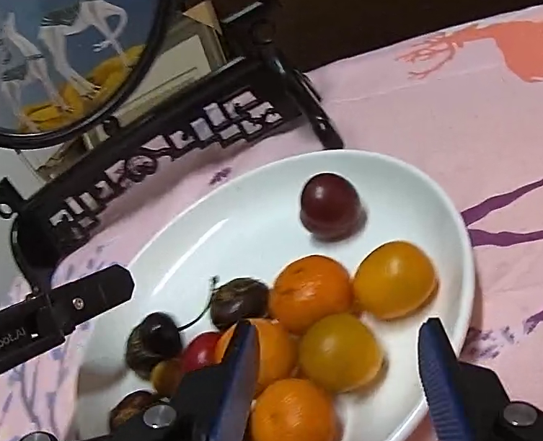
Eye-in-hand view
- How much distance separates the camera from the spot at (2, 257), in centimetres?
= 121.9
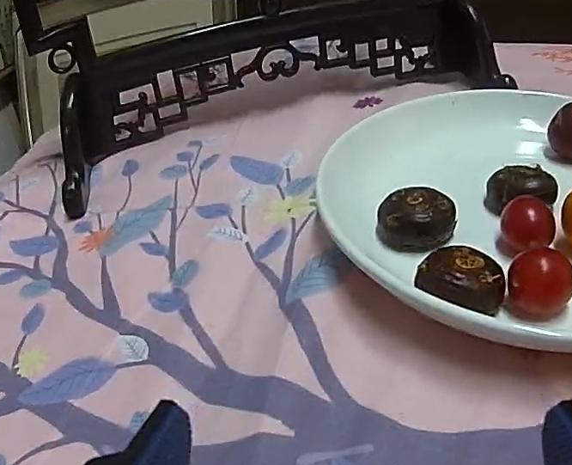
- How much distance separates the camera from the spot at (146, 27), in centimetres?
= 116.9
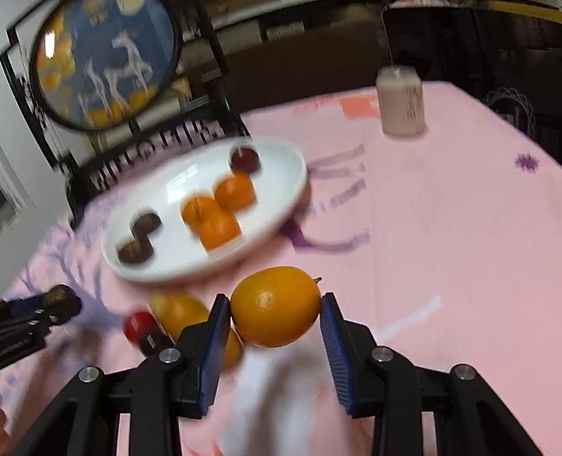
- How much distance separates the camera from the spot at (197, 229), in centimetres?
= 27.5
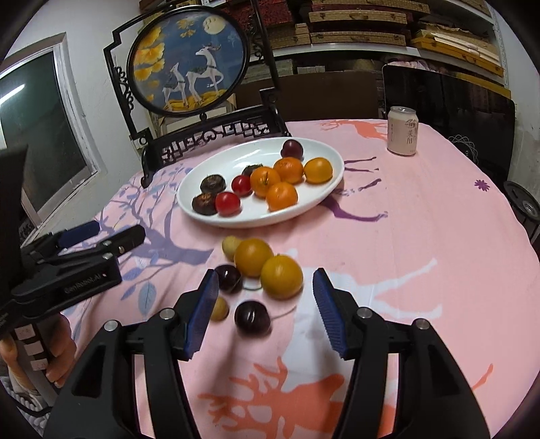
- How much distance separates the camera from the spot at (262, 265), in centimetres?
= 18.3
